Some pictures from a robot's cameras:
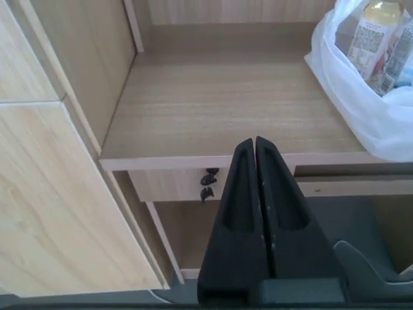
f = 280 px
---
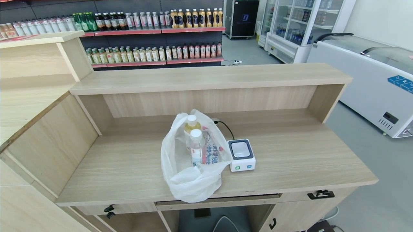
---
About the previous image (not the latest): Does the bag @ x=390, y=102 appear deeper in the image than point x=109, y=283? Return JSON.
{"answer": false}
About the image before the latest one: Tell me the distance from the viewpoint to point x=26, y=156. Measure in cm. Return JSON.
{"answer_cm": 45.4}
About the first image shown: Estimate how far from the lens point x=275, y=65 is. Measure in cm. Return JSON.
{"answer_cm": 61.6}
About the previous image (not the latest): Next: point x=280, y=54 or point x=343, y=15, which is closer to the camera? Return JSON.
{"answer": "point x=343, y=15"}
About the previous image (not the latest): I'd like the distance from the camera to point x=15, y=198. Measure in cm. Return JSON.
{"answer_cm": 53.4}
